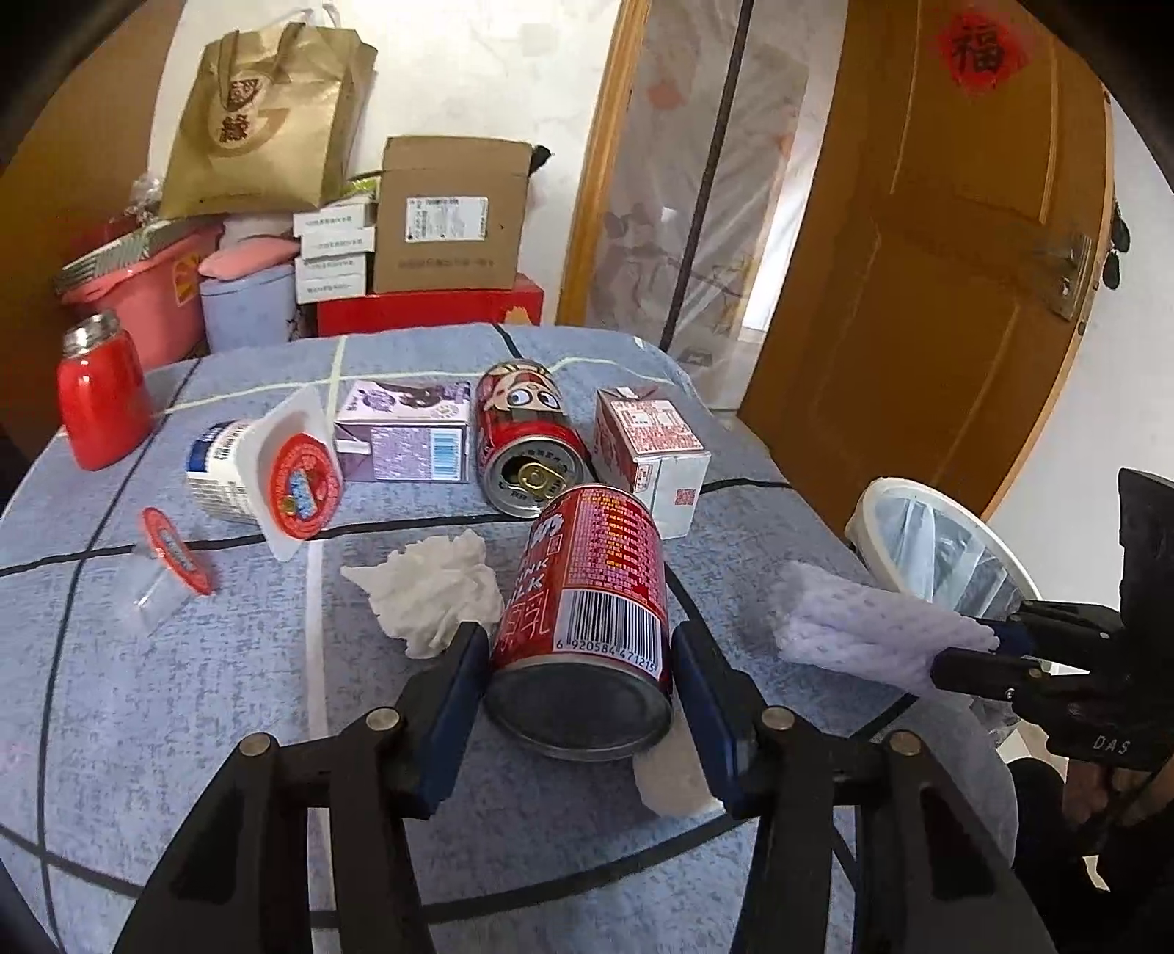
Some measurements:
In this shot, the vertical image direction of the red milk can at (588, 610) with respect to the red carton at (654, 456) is down.
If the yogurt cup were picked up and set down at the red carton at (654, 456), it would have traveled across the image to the right.
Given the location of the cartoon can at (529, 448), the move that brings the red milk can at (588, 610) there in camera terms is 1.0 inches to the left, 2.1 inches up and 3.6 inches forward.
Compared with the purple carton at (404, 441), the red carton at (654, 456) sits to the right in the photo.
